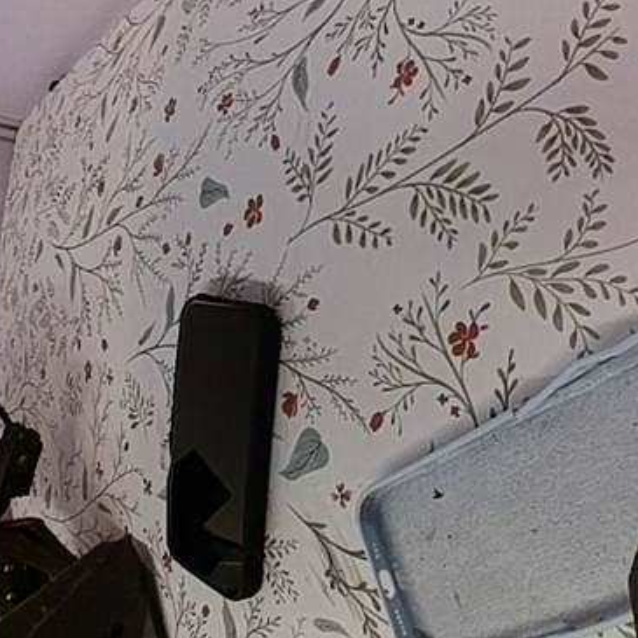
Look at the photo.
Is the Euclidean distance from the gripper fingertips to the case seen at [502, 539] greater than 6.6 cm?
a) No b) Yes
b
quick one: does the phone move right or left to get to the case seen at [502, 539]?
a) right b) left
a
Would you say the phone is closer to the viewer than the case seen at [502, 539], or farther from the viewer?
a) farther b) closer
a
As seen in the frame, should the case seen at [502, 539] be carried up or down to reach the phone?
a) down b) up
b
